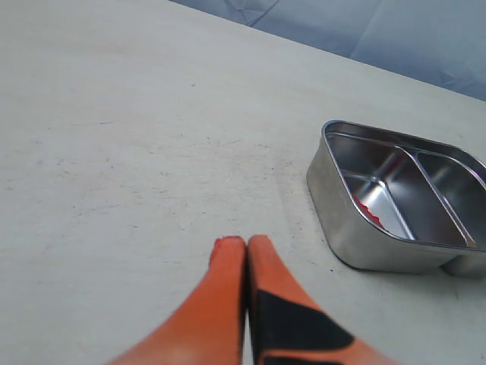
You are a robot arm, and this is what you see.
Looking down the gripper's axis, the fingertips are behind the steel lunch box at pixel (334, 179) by 193 millimeters.
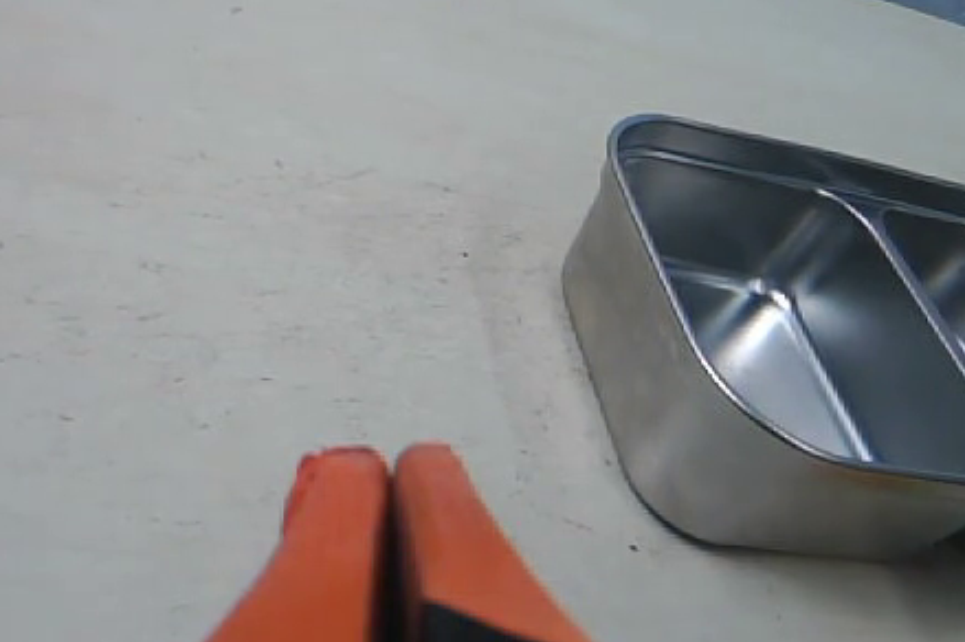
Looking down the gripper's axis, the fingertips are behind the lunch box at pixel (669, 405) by 167 millimeters.
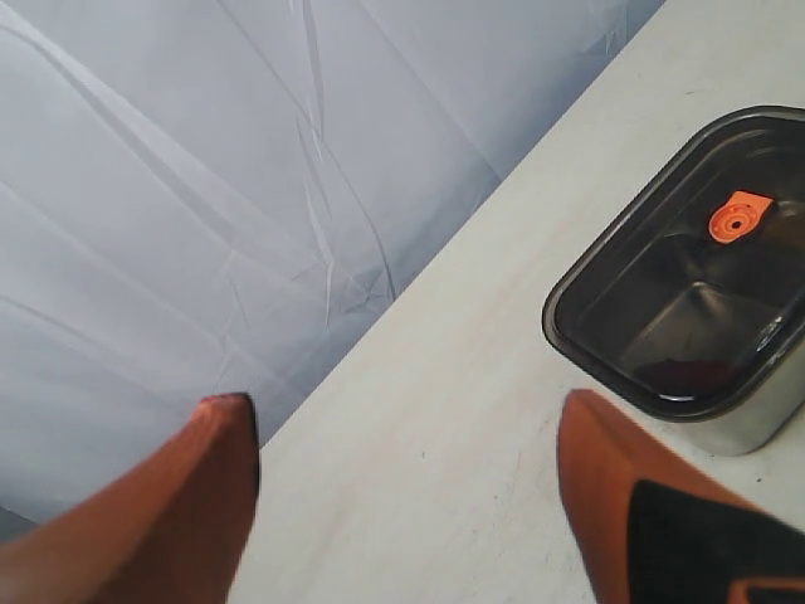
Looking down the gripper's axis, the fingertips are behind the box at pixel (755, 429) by 179 millimeters.
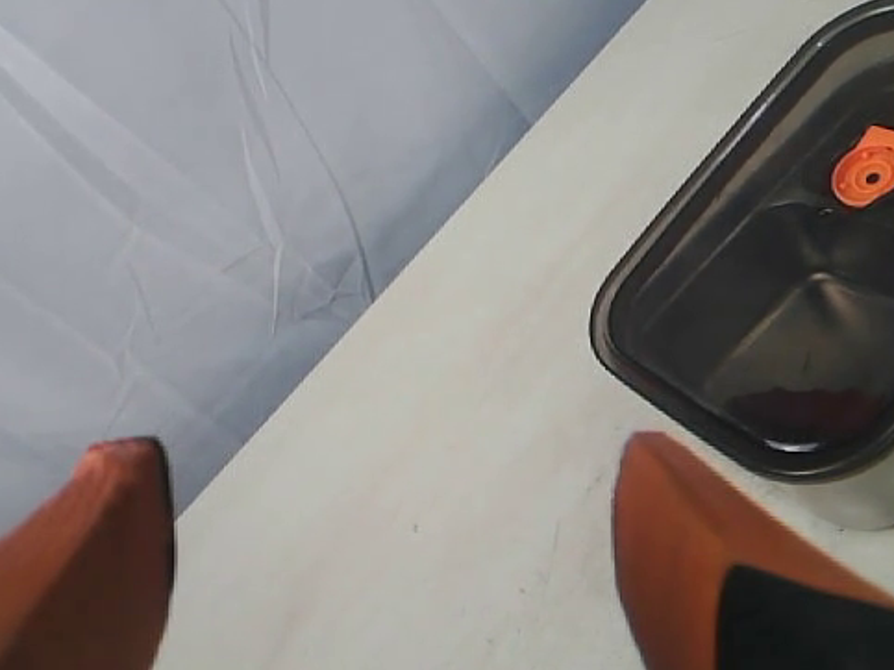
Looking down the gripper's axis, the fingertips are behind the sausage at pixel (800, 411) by 230 millimeters.
